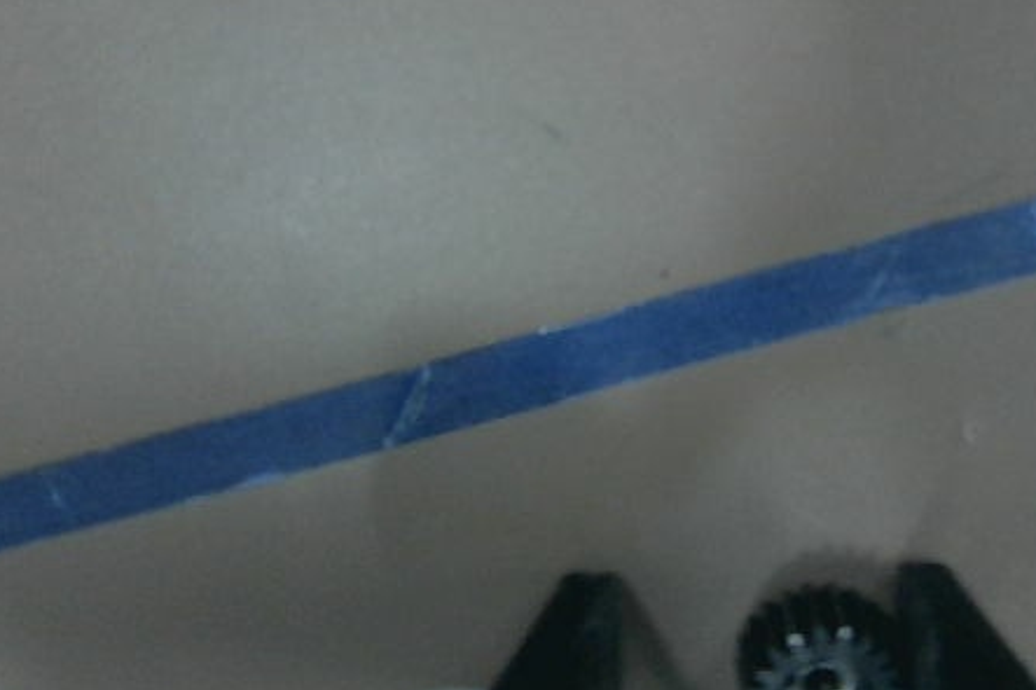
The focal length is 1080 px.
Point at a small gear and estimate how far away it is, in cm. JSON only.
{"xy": [817, 677], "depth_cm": 14.9}
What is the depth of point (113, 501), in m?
0.141
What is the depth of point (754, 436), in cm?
14.2
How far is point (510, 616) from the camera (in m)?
0.148
